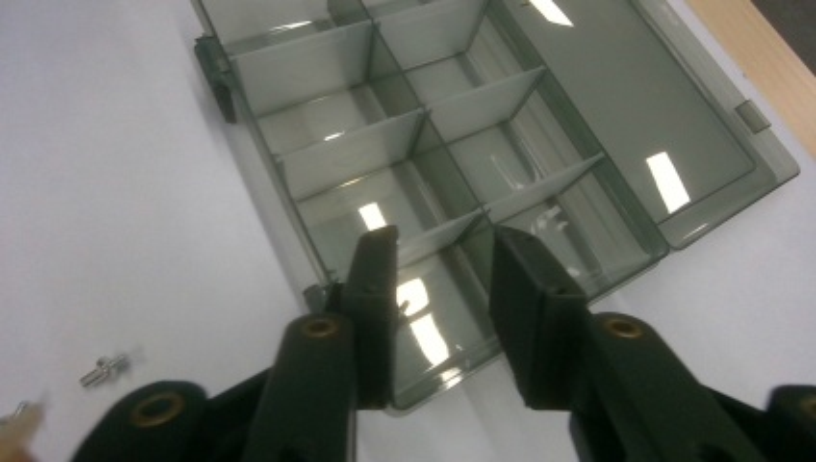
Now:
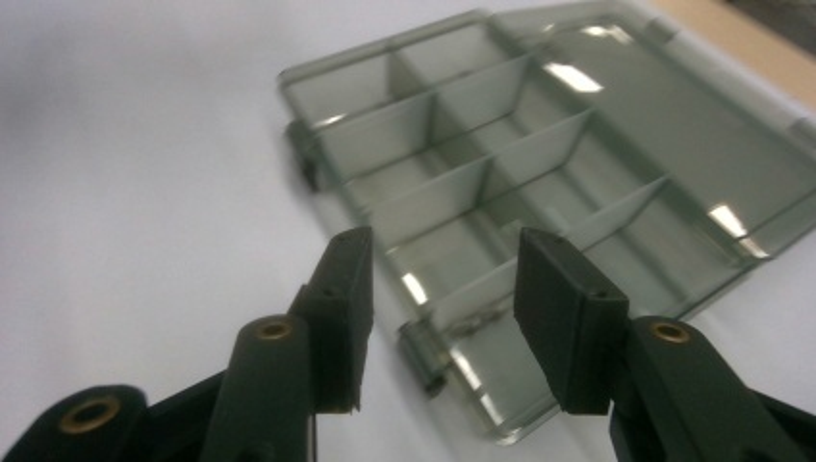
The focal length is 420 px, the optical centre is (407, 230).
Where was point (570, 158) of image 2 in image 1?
[516, 113]
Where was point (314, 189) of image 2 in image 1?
[230, 119]
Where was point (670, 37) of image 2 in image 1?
out of view
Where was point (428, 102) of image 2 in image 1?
[367, 32]
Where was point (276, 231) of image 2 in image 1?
[183, 162]
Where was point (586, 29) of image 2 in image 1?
out of view
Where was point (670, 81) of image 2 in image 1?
[634, 39]
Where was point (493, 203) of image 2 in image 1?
[427, 155]
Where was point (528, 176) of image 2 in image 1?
[467, 130]
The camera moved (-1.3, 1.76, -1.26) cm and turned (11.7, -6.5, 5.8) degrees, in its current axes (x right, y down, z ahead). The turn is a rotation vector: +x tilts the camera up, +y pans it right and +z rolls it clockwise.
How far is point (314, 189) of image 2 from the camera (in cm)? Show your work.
Match in image 1: (230, 119)
Lens distortion: small
With the camera's turn undone = (230, 119) rotated by (-11.7, 6.5, -5.8) degrees = (282, 224)
Shift in y = 224 − 189 = 35 px
Pixels from centre = 224 − 230 = -6 px
Depth = (focal length × move down − pixels from centre × move ahead) / shift = (420 × 1.76 − (-6) × (-1.26)) / 35 = (739.2 − 7.56) / 35 = 731.64 / 35 = 20.9 cm
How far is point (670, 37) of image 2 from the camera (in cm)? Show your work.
Match in image 1: out of view, so can't triangulate
Depth ≈ 29.4 cm
